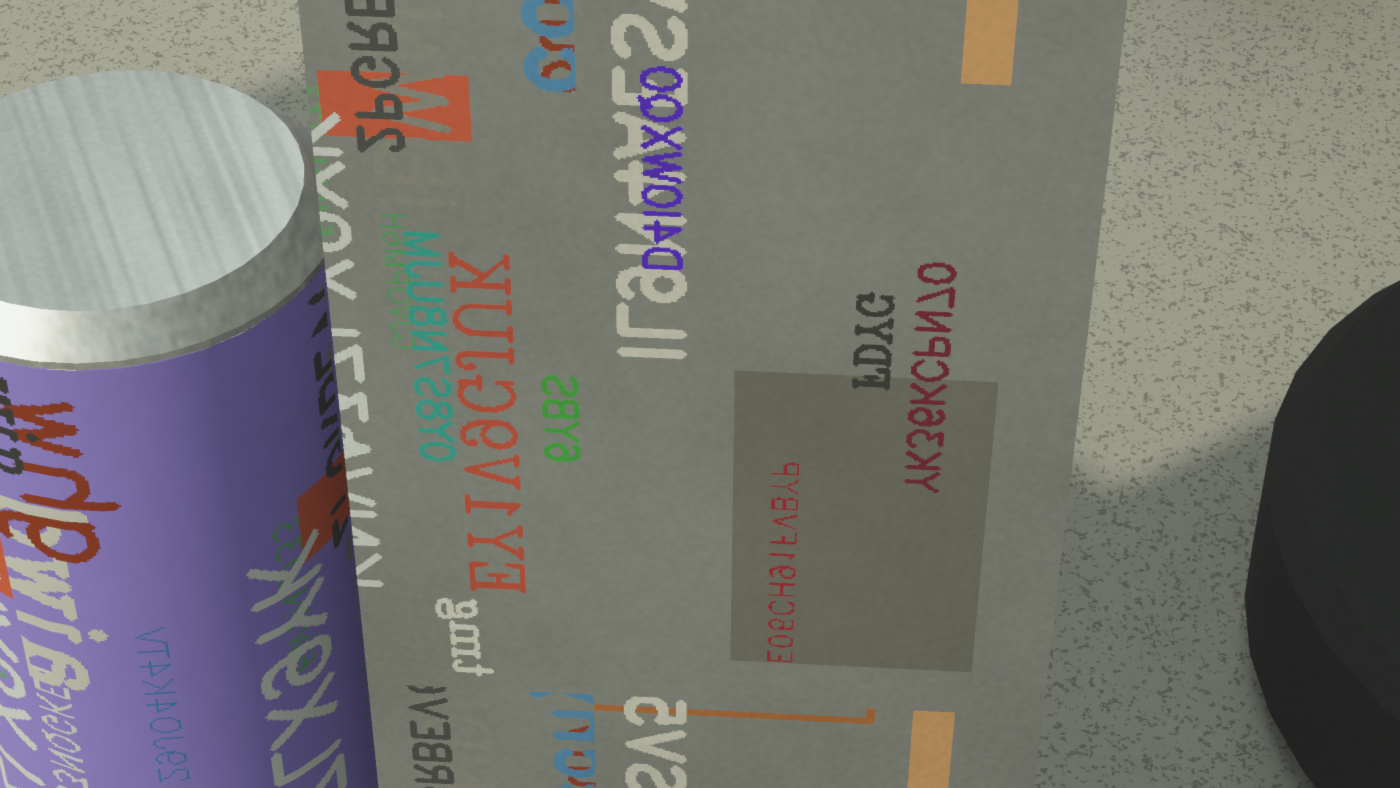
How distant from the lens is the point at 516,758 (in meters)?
0.33

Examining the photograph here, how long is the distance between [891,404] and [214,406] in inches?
3.27

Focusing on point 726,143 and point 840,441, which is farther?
point 840,441

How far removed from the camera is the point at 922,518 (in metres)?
0.30

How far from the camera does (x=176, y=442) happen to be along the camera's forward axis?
332mm

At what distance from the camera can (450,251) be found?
0.926 feet

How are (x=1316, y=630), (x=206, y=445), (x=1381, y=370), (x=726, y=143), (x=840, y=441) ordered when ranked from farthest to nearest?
(x=1381, y=370) > (x=1316, y=630) > (x=206, y=445) > (x=840, y=441) > (x=726, y=143)

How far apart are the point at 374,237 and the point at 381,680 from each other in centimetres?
6.2

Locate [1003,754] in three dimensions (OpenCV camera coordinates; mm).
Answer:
(33, 39, 324)

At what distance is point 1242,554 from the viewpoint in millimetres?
486

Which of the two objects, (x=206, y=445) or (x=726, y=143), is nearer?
(x=726, y=143)

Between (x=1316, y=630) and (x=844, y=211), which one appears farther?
(x=1316, y=630)

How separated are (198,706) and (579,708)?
60 mm

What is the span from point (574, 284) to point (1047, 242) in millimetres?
45

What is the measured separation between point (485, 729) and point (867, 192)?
0.281ft

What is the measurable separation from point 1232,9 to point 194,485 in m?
0.33

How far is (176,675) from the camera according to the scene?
1.167ft

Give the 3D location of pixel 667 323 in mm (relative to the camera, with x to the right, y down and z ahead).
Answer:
(-3, -7, 287)

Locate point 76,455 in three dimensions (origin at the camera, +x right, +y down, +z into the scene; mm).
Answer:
(-69, 7, 331)

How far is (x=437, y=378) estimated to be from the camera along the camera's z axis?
0.962 feet

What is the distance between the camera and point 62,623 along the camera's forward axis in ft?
1.15

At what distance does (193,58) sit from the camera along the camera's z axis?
590 millimetres

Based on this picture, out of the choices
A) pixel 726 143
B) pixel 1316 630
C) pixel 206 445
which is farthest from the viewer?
pixel 1316 630
